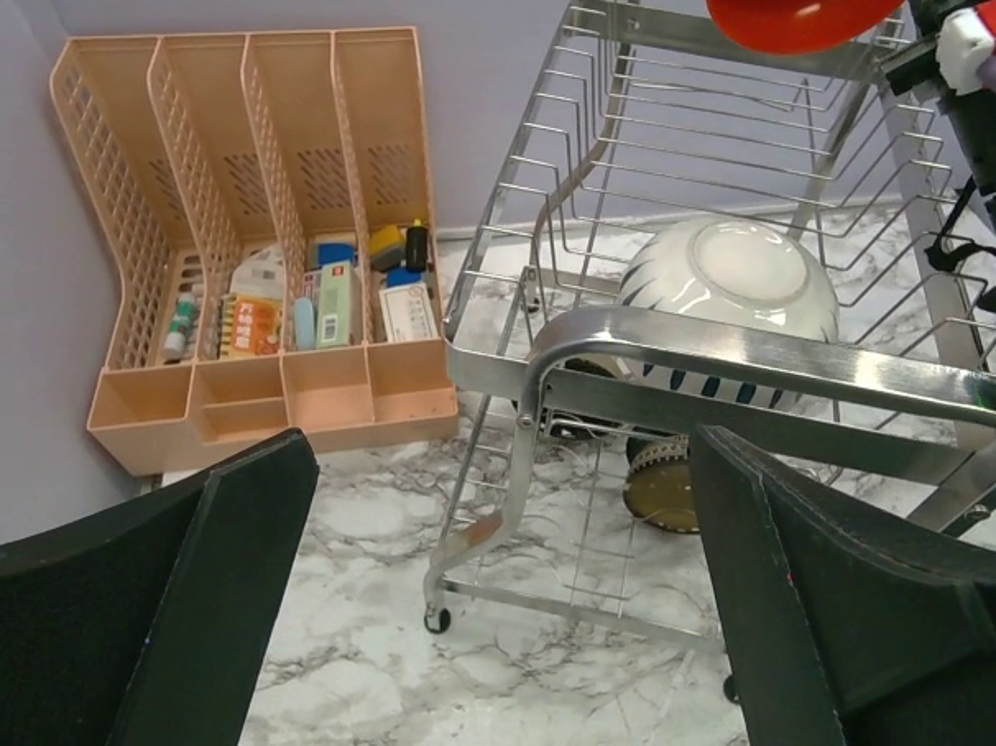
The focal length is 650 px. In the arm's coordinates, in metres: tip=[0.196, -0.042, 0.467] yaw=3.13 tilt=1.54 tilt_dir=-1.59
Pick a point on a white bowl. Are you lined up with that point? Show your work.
White bowl: pixel (725, 270)
Where the gripper would land if lowered straight down: (493, 740)
Offset right in the image ≈ 0.099 m
Offset up in the image ≈ 0.130 m
Image right, in the arm's axes = (cos(yaw), sin(yaw)) = (cos(3.13), sin(3.13)) = (-1.000, 0.012)
Image up, in the arm's axes = (-sin(yaw), cos(yaw)) = (-0.012, -1.000)
Move = offset right × image right + offset up × image up = 0.099 × (-1.000, 0.012) + 0.130 × (-0.012, -1.000) = (-0.101, -0.129) m
Goal = tip + move = (0.196, -0.042) + (-0.101, -0.129) = (0.095, -0.171) m
Length of the move = √((-0.101)² + (-0.129)²) = 0.164 m
Lined up (within 0.02 m)? 0.164 ≥ 0.02, so no
